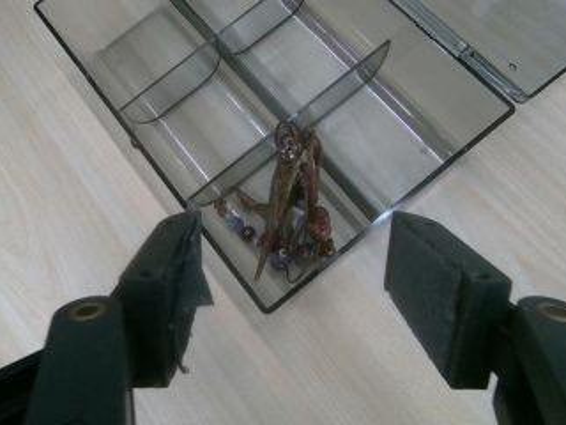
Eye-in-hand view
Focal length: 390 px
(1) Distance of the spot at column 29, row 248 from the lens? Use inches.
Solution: roughly 8 in
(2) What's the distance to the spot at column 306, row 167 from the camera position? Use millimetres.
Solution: roughly 150 mm
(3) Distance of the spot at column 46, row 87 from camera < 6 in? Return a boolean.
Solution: false
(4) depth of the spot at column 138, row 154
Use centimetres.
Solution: roughly 21 cm
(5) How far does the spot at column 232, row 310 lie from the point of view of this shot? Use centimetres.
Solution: roughly 18 cm
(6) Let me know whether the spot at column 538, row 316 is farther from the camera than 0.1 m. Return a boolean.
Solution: false
